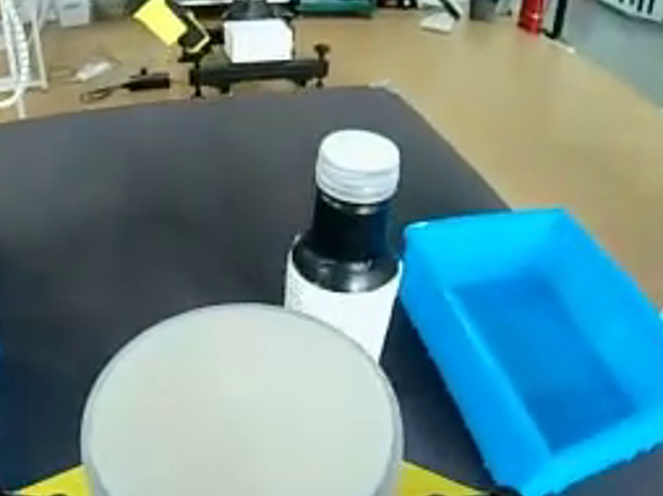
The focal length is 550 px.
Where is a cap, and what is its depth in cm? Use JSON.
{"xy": [358, 168], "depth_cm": 25.0}
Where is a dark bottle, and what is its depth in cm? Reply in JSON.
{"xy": [345, 264], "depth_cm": 28.2}
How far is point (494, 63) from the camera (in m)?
3.197
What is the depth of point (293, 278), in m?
0.302
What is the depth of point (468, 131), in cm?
244.9
